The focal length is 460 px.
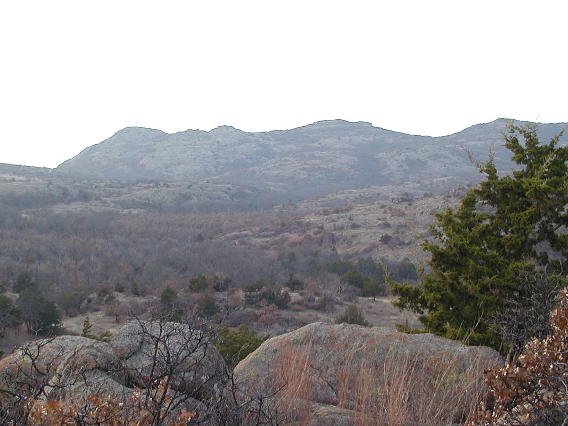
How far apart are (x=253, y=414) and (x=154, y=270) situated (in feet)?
65.4

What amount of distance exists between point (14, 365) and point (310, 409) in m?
2.78

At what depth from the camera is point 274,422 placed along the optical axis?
10.8ft

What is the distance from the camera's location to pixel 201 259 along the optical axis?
2457 cm

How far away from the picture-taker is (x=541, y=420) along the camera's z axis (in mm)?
2606

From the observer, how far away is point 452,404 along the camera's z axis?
4001mm

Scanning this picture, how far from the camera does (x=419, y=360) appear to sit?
4717 millimetres

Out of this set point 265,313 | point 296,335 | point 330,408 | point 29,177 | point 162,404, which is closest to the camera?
point 162,404

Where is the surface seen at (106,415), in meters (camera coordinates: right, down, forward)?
(-0.85, 0.97, 2.20)

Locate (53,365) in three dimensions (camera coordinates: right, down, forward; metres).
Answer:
(-2.11, 1.40, 4.20)

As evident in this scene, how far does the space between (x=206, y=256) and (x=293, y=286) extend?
6965mm

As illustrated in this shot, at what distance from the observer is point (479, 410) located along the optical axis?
3558mm

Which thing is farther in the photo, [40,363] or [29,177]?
[29,177]

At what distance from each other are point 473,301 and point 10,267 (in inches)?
840

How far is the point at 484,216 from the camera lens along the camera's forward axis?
7492 millimetres

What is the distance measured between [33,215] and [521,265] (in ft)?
124

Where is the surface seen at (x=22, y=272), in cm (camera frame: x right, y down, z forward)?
(-1083, 249, 1895)

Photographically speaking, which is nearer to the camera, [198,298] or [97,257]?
[198,298]

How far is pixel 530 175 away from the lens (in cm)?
756

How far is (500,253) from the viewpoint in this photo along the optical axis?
275 inches

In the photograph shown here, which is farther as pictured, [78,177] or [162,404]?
[78,177]

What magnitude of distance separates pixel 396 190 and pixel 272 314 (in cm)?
5357

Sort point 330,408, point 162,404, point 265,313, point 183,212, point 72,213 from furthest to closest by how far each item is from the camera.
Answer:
point 183,212 > point 72,213 > point 265,313 > point 330,408 > point 162,404
